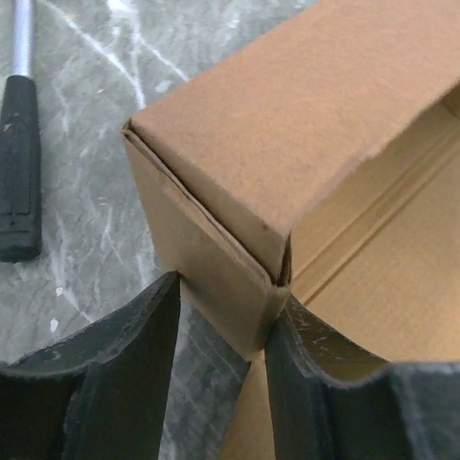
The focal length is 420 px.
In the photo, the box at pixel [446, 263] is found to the right of the gripper.
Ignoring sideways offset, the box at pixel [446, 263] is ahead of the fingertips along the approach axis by 2.9 centimetres.
